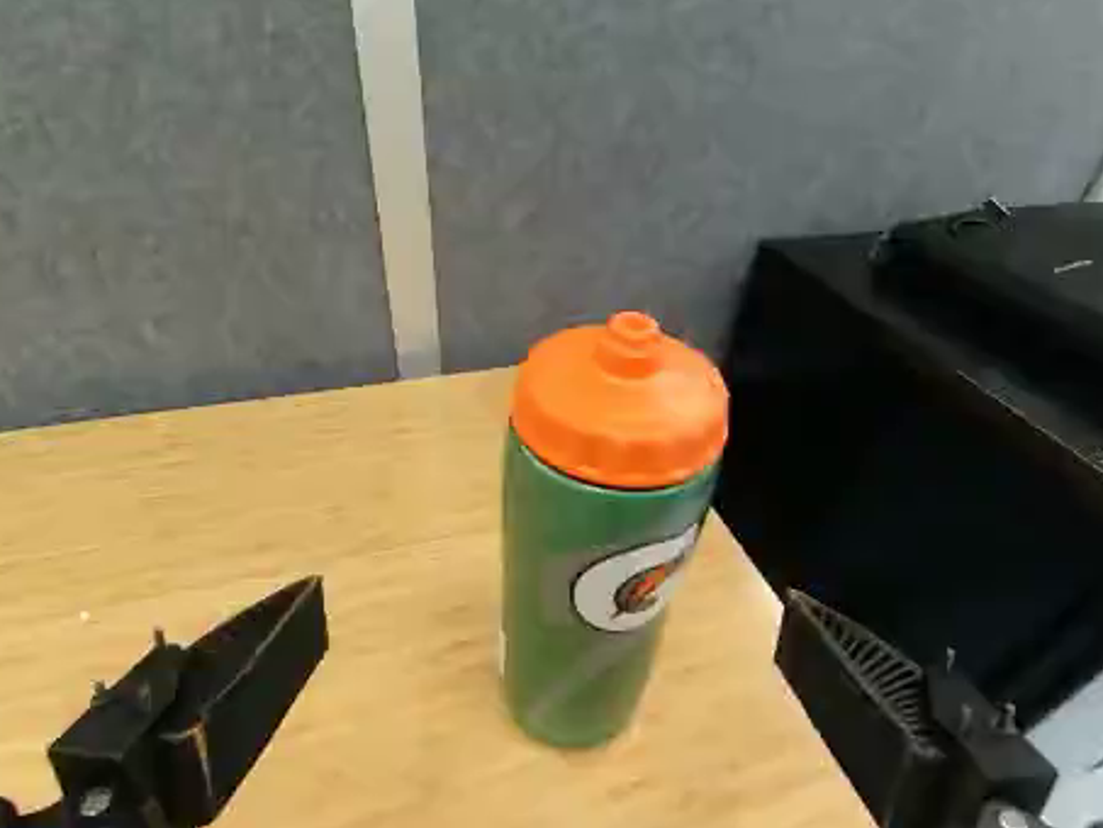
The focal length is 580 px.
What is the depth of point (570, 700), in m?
0.261
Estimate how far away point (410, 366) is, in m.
0.565
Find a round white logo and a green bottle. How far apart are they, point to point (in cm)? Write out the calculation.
Round white logo: pixel (629, 585), depth ≈ 20.3 cm
Green bottle: pixel (617, 432), depth ≈ 16.6 cm
Gap in the image plane ≈ 5.2 cm
Depth gap = 20.3 − 16.6 = 3.7 cm
Total distance = √(gap in the image plane² + depth gap²) = √(5.2² + 3.7²) = 6.4 cm
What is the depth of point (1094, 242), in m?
0.476
